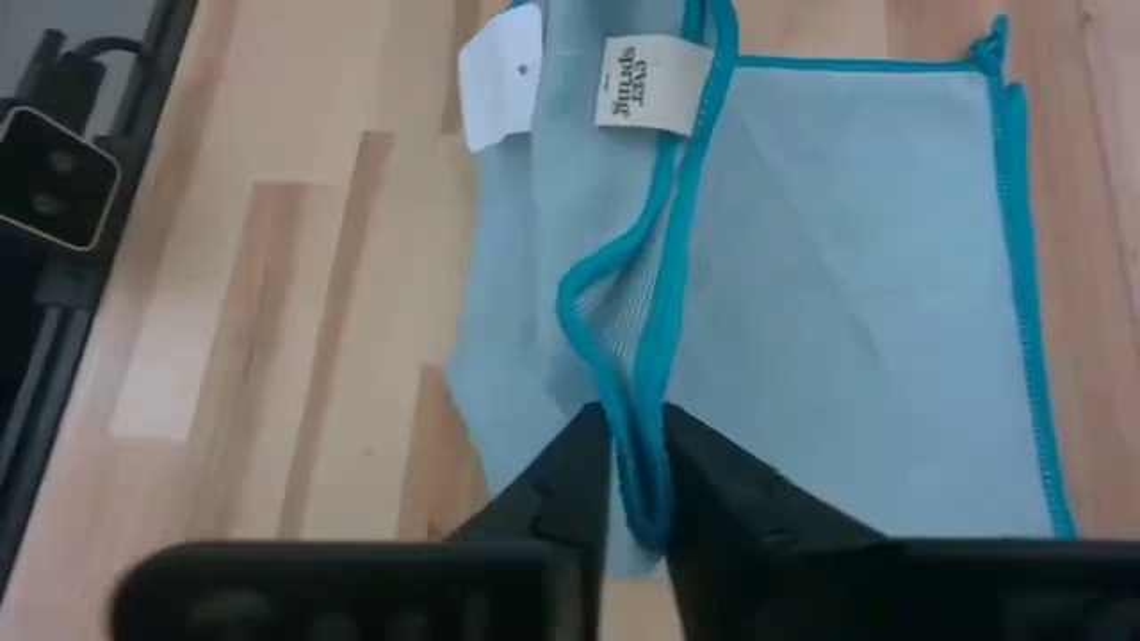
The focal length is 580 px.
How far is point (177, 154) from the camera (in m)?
0.26
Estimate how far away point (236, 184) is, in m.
0.25
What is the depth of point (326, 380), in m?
0.22
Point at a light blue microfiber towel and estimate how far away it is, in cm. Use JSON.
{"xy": [766, 273], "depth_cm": 21.8}
